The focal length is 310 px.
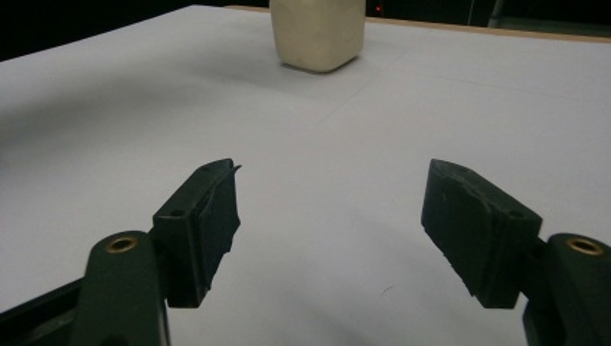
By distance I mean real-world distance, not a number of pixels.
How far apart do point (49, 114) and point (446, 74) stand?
39.4 centimetres

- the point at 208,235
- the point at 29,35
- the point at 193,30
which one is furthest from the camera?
the point at 29,35

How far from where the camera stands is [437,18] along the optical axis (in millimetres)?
1454

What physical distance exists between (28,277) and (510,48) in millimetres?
459

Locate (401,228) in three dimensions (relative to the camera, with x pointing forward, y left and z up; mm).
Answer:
(168, -52, -30)

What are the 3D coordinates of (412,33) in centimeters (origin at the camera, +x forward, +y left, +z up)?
(40.9, -14.2, 18.2)

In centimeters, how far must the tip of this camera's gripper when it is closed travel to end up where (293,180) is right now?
9.3

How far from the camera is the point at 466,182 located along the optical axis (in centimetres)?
8.4

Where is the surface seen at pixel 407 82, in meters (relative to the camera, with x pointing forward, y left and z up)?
(0.300, -0.098, 0.086)

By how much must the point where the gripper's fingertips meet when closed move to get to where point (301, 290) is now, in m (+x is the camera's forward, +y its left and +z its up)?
(0.033, 0.010, -0.048)

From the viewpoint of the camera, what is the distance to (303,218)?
17.9 cm

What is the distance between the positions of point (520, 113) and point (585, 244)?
22.0cm

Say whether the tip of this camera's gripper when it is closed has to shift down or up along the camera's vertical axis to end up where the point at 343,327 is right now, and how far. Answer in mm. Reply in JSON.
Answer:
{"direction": "down", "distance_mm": 58}

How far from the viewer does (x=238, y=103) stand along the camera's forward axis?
0.30 metres

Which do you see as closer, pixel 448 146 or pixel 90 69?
pixel 448 146

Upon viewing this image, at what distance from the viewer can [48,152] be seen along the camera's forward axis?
256 mm

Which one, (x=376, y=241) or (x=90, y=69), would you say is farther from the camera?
(x=90, y=69)

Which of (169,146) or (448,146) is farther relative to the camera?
(169,146)

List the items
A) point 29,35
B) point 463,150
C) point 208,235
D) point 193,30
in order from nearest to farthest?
point 208,235, point 463,150, point 193,30, point 29,35

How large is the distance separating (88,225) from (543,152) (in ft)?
0.96

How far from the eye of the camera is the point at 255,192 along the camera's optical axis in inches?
7.83

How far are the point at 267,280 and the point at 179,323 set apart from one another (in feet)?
0.14

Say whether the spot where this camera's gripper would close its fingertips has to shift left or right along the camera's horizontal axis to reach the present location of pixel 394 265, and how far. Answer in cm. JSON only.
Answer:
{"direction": "right", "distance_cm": 3.4}

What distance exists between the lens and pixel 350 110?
0.27m

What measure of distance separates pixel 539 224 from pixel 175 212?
0.08 meters

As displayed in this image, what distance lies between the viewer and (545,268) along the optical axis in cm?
6.4

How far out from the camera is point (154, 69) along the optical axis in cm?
38.2
